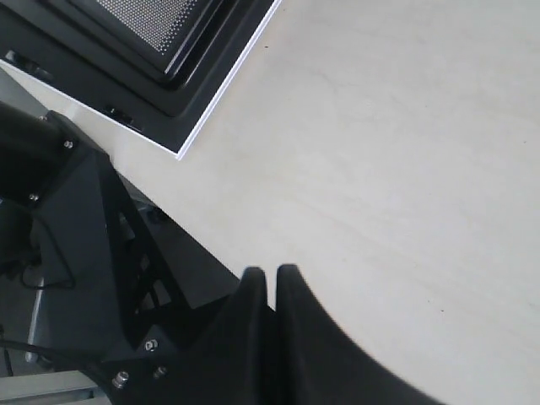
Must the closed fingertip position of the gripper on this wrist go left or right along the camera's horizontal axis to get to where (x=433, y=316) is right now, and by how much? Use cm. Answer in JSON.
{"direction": "right", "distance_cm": 11.3}

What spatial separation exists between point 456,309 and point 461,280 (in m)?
0.019

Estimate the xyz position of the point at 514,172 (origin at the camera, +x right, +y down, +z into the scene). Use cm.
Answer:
(16.9, -0.9, 28.9)

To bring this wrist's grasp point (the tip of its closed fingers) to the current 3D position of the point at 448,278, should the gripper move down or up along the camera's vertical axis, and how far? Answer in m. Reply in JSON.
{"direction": "down", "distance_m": 0.032}

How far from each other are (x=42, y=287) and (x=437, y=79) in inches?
18.47

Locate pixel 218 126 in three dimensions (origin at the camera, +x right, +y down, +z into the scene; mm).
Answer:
(-51, -60, 428)

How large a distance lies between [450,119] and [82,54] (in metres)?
0.281

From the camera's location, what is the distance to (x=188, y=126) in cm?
41.2

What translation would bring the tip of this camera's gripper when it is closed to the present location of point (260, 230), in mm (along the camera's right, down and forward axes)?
(-7, 8, 248)

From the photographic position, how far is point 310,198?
355mm

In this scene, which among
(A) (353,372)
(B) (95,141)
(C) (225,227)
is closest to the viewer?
(A) (353,372)

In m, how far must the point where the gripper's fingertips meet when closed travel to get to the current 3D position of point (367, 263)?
0.212

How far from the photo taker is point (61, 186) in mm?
486

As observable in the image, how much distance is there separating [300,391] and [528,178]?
11.15 inches

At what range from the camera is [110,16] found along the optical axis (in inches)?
12.51

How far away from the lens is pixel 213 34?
0.387m

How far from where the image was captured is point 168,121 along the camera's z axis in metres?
0.392

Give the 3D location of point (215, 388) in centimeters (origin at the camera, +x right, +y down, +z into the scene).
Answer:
(-0.8, 3.0, 6.2)

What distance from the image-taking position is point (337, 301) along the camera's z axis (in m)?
0.318

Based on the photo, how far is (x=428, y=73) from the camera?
0.340 metres

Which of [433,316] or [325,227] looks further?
[325,227]

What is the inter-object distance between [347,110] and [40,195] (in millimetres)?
363

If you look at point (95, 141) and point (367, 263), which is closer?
point (367, 263)

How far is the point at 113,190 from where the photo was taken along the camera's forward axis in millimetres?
484

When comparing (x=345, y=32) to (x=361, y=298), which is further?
(x=345, y=32)

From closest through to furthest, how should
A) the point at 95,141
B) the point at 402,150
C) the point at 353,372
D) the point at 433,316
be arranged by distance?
the point at 353,372
the point at 433,316
the point at 402,150
the point at 95,141

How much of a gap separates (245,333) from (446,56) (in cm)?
32.4
